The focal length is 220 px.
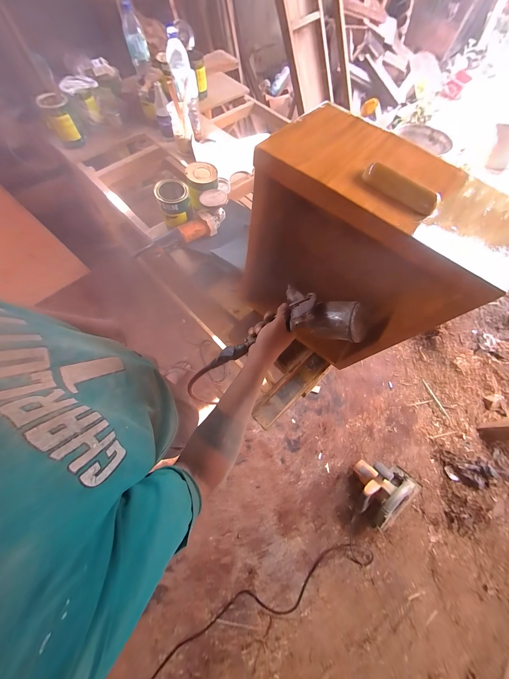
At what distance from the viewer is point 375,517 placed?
1.008 m

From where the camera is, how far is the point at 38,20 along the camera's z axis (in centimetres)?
101.5

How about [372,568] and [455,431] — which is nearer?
[372,568]

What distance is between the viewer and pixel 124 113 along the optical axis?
98.4cm

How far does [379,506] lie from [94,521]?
1.255 m

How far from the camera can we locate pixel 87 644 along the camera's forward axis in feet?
0.517

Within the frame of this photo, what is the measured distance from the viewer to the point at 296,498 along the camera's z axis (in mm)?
1134

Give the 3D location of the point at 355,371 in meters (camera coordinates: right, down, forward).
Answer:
(0.631, 0.202, 1.358)

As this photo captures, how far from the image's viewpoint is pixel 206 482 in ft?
1.117

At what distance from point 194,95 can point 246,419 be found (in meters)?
1.192

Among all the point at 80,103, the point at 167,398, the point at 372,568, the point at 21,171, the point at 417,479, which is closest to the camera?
the point at 167,398

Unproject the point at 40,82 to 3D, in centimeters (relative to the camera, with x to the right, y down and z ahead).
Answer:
(-105.4, -126.9, 106.9)

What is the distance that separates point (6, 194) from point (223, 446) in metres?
1.814

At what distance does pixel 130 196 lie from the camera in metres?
1.696

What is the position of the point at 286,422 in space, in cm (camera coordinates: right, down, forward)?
(19.3, 49.3, 129.0)

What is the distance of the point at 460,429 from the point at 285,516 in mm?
1066

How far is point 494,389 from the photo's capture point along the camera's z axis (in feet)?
4.214

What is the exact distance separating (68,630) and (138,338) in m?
1.608

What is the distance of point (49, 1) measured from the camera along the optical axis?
0.942 m

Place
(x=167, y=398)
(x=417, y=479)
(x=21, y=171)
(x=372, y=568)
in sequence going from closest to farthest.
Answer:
(x=167, y=398)
(x=372, y=568)
(x=417, y=479)
(x=21, y=171)

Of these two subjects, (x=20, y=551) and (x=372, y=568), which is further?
(x=372, y=568)

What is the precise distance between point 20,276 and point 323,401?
218.1 cm

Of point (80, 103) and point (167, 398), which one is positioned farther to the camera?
point (80, 103)
